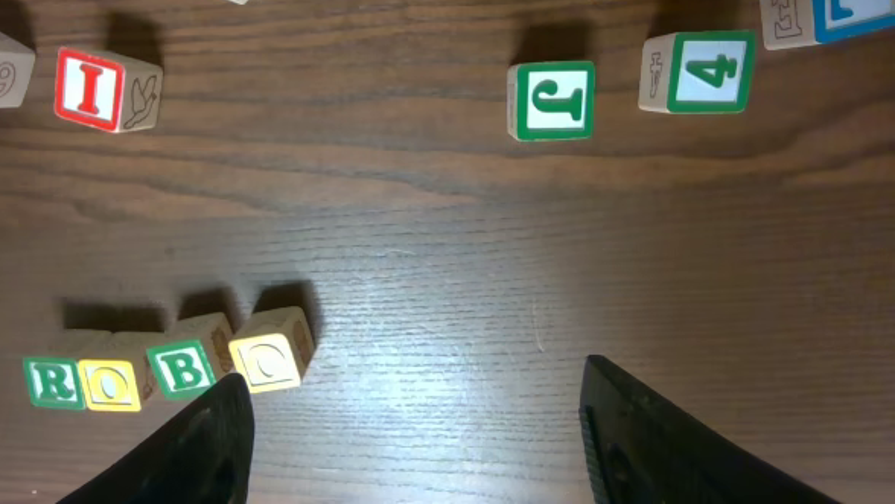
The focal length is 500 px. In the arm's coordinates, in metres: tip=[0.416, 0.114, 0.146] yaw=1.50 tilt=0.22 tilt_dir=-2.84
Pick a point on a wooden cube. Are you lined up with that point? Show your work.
Wooden cube: pixel (271, 346)
Going straight down, the gripper lands at: (430, 229)
Gap right in the picture ≈ -0.073 m
Gap up in the picture ≈ -0.053 m
Picture right, in the arm's axes = (cos(yaw), sin(yaw)) = (cos(1.50), sin(1.50)) = (0.071, 0.997)
Picture up, in the arm's axes = (-sin(yaw), cos(yaw)) = (-0.997, 0.071)
Move = gap right × picture right + gap up × picture up = -0.073 × (0.071, 0.997) + (-0.053) × (-0.997, 0.071) = (0.048, -0.077) m
Goal = tip + move = (0.416, 0.114) + (0.048, -0.077) = (0.464, 0.037) m
Length of the move = √(0.048² + (-0.077)²) = 0.091 m
Lined up (within 0.02 m)? 0.091 ≥ 0.02, so no
